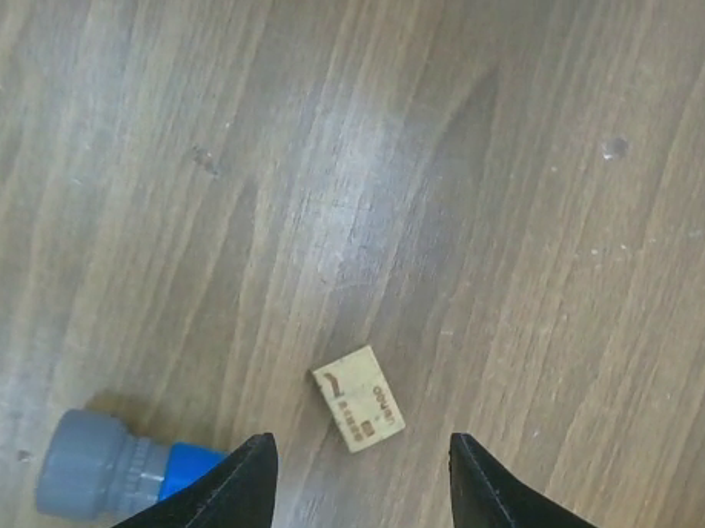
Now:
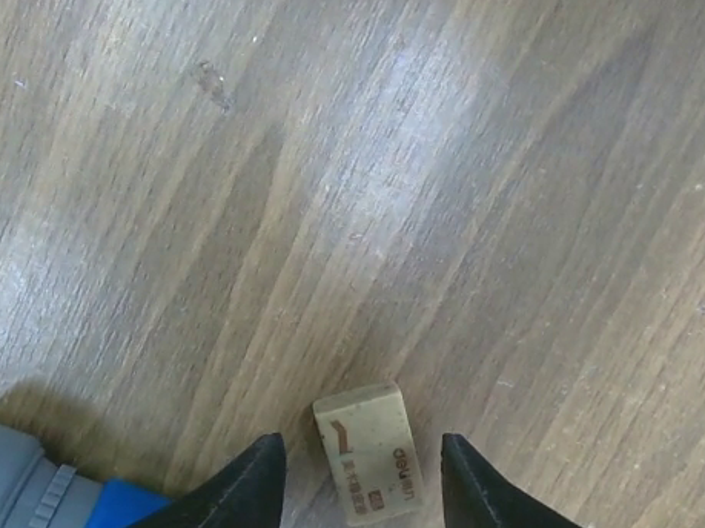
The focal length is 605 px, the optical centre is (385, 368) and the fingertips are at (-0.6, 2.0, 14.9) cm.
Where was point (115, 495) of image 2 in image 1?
[181, 454]
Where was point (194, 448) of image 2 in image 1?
[230, 416]
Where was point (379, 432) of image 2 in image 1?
[360, 376]
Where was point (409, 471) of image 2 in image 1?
[387, 403]
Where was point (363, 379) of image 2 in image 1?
[343, 344]
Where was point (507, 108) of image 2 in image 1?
[406, 140]
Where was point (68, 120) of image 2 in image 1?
[111, 199]
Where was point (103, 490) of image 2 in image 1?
[172, 451]
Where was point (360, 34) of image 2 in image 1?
[297, 109]
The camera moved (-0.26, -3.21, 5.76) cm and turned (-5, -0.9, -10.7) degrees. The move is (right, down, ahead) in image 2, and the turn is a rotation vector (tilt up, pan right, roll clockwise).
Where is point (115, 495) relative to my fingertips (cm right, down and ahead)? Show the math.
In image 1: (181, 454)
Lens distortion: small
Without the rotation = (181, 454) rotated by (5, 0.9, 10.7) degrees = (185, 363)
Disparity in y = 363 - 495 = -132 px
Pixels from centre = 363 - 368 = -5 px
Depth = (focal length * move down - pixels from centre * move ahead) / disparity = (605 * (-3.21) - (-5) * 5.76) / (-132) = (-1942.05 - (-28.8)) / (-132) = -1913.25 / (-132) = 14.5 cm
Right of the camera = (x - centre x) * depth / focal length = (115 - 385) * 14.5 / 605 = -6.5 cm
Down from the camera = (y - centre y) * depth / focal length = (495 - 368) * 14.5 / 605 = 3.0 cm
From the fingertips = (right, down, depth) - fingertips = (-6.5, 3.0, 14.5) - (-0.6, 2.0, 14.9) = (-5.9, 1.0, -0.4) cm
Between the fingers? no
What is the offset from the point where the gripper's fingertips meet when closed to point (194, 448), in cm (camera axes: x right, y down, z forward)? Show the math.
In image 1: (230, 416)
Lens distortion: small
Without the rotation = (230, 416) rotated by (5, 0.9, 10.7) degrees = (239, 335)
Disparity in y = 335 - 448 = -113 px
Pixels from centre = 335 - 368 = -33 px
Depth = (focal length * move down - pixels from centre * move ahead) / disparity = (605 * (-3.21) - (-33) * 5.76) / (-113) = (-1942.05 - (-190.08)) / (-113) = -1751.97 / (-113) = 15.5 cm
Right of the camera = (x - centre x) * depth / focal length = (194 - 385) * 15.5 / 605 = -4.9 cm
Down from the camera = (y - centre y) * depth / focal length = (448 - 368) * 15.5 / 605 = 2.0 cm
From the fingertips = (right, down, depth) - fingertips = (-4.9, 2.0, 15.5) - (-0.6, 2.0, 14.9) = (-4.3, 0.0, 0.6) cm
Between the fingers? maybe
